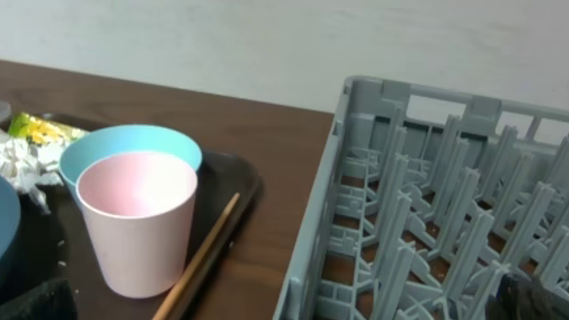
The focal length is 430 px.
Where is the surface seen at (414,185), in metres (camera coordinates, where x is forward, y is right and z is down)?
(0.435, 0.132, 0.026)

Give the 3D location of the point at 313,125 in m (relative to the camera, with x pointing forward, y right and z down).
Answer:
(0.577, 0.040, -0.047)

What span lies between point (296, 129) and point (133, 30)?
0.28 meters

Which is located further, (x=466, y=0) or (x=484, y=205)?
(x=466, y=0)

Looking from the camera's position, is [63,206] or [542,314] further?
[63,206]

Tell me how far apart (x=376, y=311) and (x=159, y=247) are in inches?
5.67

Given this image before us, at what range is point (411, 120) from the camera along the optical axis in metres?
0.48

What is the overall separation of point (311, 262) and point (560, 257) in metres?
0.18

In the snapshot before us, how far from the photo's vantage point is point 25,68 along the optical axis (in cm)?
64.5

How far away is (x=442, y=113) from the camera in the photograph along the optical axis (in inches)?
20.05

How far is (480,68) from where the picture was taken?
56.1cm

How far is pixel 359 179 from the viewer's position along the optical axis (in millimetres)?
460

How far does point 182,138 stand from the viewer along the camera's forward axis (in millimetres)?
395

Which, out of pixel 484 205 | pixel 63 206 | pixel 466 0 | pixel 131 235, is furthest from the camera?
pixel 466 0

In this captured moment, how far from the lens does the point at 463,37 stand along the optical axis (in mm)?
546

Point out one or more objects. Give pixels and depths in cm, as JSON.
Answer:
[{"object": "cup", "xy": [137, 219], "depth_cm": 23.8}]

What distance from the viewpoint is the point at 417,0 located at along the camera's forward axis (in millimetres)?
535

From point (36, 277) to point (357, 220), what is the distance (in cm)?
26.3
